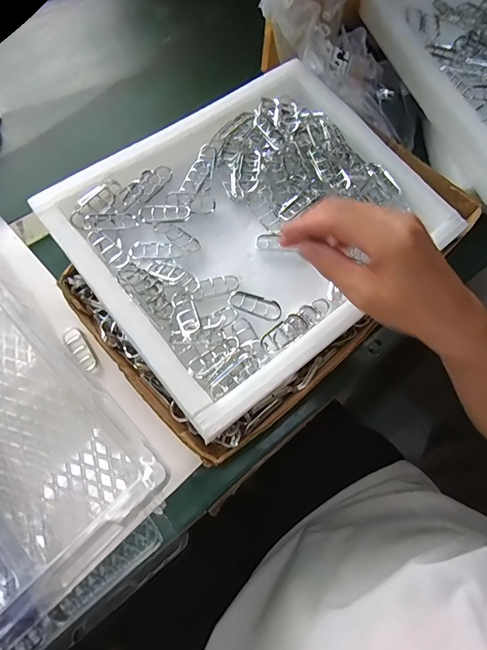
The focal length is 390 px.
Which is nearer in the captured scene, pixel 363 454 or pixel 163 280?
pixel 163 280

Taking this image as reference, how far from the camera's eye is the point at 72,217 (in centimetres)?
38.6

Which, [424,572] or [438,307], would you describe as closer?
[438,307]

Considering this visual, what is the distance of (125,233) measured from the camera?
1.284ft

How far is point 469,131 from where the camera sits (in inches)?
17.09

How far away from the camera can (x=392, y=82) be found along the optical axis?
0.519 m

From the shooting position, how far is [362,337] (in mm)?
380

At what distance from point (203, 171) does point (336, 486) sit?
504mm

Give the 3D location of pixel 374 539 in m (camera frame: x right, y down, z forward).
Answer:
(0.141, 0.230, 0.423)

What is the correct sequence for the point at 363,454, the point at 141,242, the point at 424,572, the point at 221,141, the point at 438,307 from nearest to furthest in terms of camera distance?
the point at 438,307
the point at 424,572
the point at 141,242
the point at 221,141
the point at 363,454

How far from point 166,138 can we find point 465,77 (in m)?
0.369

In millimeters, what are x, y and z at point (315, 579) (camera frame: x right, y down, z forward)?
(67, 238, 368)

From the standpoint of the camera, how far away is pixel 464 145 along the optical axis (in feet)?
1.478

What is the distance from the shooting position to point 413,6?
1.702 feet

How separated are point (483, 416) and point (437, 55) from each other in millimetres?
441

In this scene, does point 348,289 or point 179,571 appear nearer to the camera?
point 348,289

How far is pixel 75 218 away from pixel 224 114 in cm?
20.0

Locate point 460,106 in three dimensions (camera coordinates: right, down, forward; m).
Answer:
(0.243, -0.245, 0.442)

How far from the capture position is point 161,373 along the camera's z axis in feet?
1.089

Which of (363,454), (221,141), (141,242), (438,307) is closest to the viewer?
(438,307)

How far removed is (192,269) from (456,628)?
353 millimetres

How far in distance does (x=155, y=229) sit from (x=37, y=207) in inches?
4.39

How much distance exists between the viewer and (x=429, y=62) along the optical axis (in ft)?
1.546
